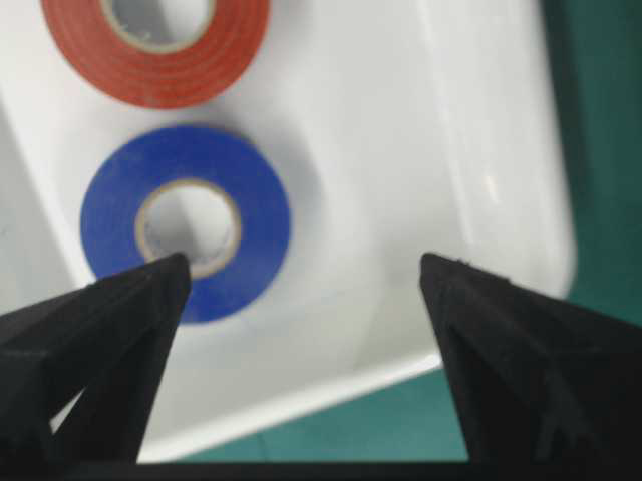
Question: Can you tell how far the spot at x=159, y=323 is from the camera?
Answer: 13.8 centimetres

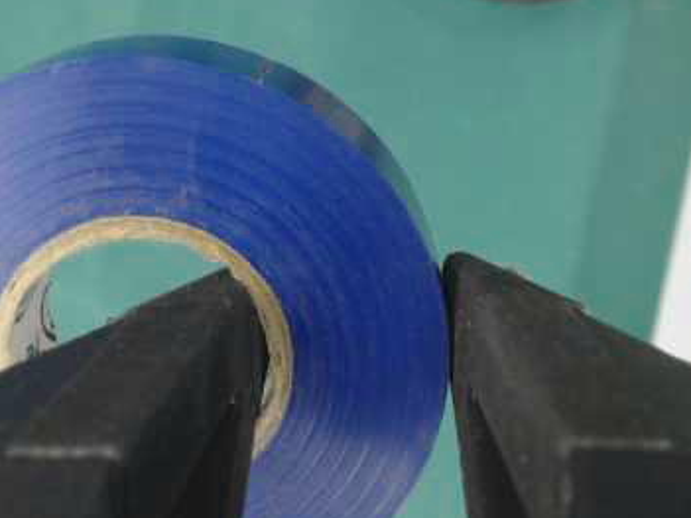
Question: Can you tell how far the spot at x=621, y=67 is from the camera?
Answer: 36.5 centimetres

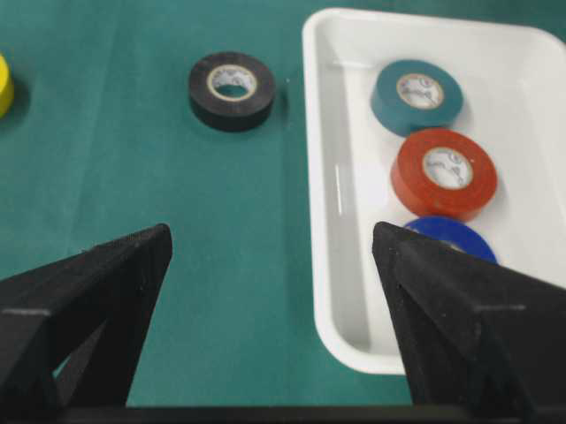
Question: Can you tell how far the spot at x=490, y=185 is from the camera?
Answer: 40.4 centimetres

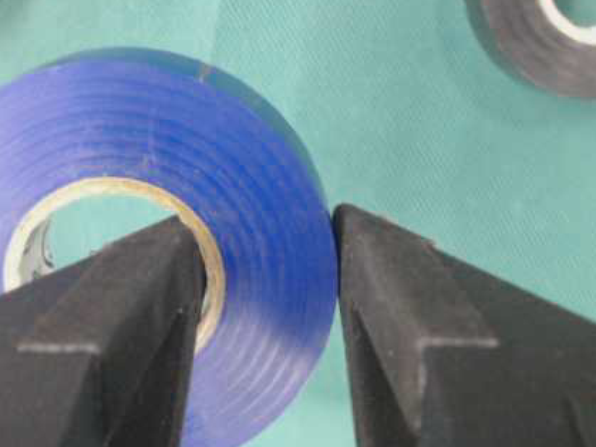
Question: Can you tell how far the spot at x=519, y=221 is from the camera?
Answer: 27.3 centimetres

